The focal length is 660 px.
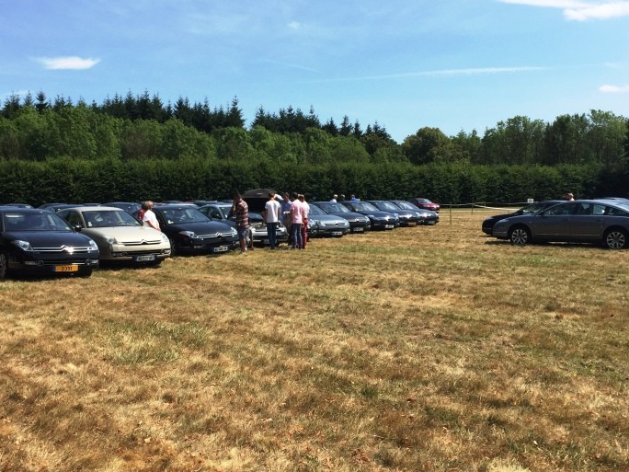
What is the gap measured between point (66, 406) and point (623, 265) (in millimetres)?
14297

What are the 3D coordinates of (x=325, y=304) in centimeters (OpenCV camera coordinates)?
(17, 107, 1055)

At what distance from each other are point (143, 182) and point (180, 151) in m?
31.4

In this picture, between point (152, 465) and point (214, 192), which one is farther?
point (214, 192)

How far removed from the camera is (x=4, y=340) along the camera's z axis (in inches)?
299

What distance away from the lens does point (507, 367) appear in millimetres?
6863

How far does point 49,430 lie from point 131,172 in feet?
137

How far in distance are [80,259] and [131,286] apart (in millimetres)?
1609

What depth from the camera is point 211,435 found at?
4.85 m

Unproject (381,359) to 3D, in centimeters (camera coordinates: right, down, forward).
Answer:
(70, 130, 709)

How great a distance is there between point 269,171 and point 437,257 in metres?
34.5

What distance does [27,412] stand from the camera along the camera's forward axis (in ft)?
17.1

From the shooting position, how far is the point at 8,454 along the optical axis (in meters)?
4.38

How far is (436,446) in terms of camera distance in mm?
4742

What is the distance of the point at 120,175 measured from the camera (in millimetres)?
44033

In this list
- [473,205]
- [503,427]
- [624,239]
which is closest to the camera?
[503,427]

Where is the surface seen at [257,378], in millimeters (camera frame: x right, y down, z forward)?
(-537, 1340, 6250)

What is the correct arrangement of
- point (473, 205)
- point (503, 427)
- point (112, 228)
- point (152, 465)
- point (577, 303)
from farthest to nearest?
point (473, 205)
point (112, 228)
point (577, 303)
point (503, 427)
point (152, 465)

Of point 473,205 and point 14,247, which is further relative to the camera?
point 473,205

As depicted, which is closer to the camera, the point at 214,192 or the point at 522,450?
the point at 522,450

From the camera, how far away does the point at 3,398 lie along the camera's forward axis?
218 inches

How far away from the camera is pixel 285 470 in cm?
430

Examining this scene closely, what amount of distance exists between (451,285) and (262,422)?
821cm
